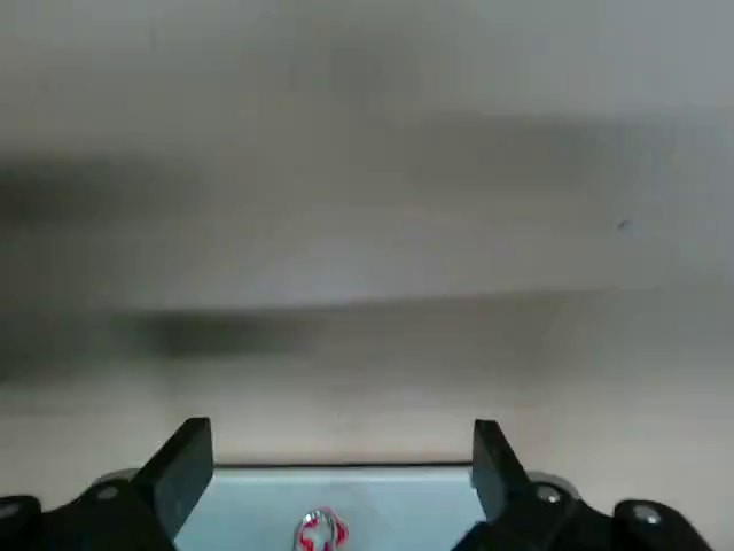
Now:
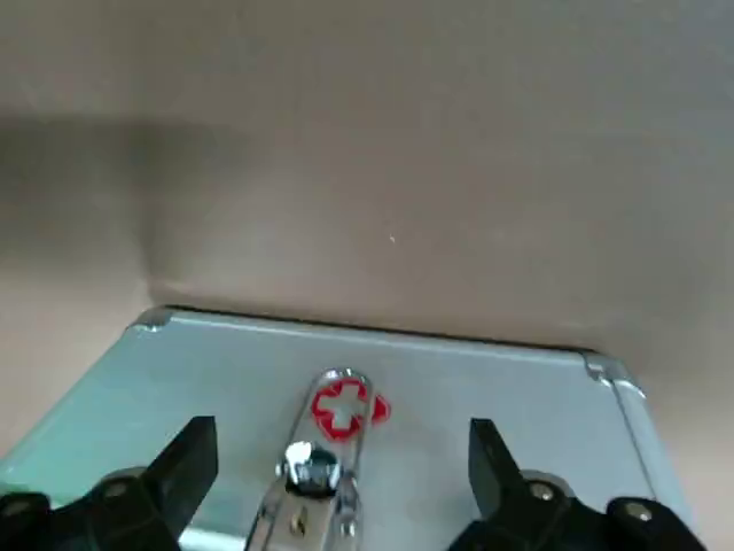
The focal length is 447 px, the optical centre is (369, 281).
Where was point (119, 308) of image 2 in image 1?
hidden
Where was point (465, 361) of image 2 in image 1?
[392, 485]
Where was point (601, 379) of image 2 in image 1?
hidden
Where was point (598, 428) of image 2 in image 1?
hidden
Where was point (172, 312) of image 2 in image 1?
hidden
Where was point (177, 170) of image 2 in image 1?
[191, 391]
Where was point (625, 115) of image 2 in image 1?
[455, 352]
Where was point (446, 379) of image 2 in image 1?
[381, 502]
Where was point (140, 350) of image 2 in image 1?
hidden
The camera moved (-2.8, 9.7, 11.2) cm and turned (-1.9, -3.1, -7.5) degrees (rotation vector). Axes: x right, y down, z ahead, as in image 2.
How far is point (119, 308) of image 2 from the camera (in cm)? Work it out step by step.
Match in image 1: hidden, so can't triangulate
Depth by eye ≈ 24.7 cm
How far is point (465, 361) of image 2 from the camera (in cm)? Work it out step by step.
Match in image 1: (392, 485)
Lens distortion: small
Corrected for the turn = (392, 485) rotated by (1.9, 3.1, 7.5) degrees = (390, 471)
Disparity in y = 471 - 361 = 110 px
Pixels from centre = 471 - 281 = 190 px
Depth = (focal length · move down - pixels from centre · move ahead) / disparity = (447 · 9.7 - 190 · 11.2) / 110 = (4335.9 - 2128) / 110 = 2207.9 / 110 = 20.1 cm
